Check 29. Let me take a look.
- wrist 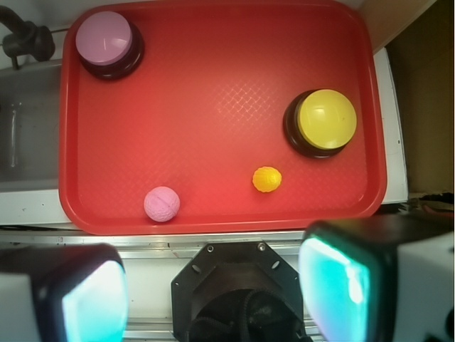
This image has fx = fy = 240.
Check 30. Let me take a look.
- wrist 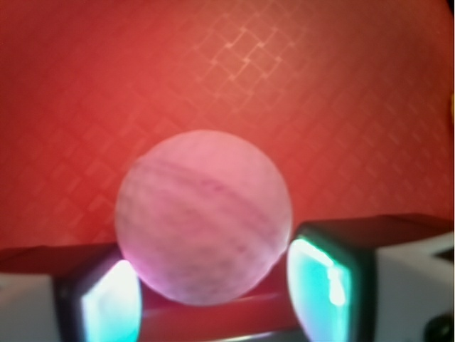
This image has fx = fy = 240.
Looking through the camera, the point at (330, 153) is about 0.082 m away.
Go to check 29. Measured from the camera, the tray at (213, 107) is 0.301 m away.
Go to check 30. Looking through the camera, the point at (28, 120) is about 0.071 m away.
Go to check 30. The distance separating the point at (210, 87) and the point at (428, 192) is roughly 0.094 m.
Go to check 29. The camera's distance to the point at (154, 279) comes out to 0.285 m.
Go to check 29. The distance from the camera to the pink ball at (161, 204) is 0.263 m.
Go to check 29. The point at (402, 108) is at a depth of 0.305 m.
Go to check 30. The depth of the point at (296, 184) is 0.080 m.
